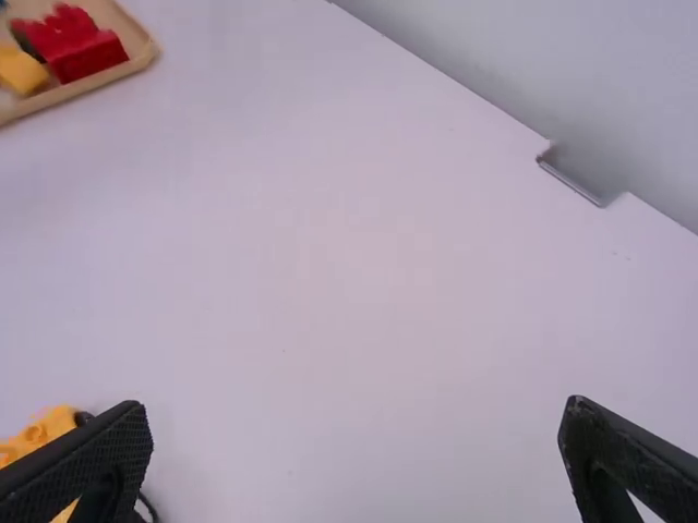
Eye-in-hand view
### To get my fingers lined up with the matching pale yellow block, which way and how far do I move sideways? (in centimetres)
left: 28.3 cm

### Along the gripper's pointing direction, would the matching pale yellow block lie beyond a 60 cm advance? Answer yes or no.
no

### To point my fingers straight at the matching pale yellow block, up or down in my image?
up

